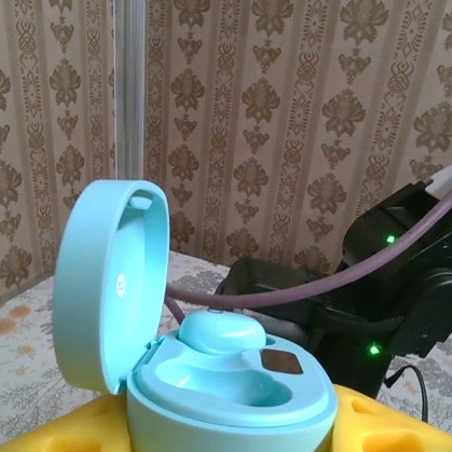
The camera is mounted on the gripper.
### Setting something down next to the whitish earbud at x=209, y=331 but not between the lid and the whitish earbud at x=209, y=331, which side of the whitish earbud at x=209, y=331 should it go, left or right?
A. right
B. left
A

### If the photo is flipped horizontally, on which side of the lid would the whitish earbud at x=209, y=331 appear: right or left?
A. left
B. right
A

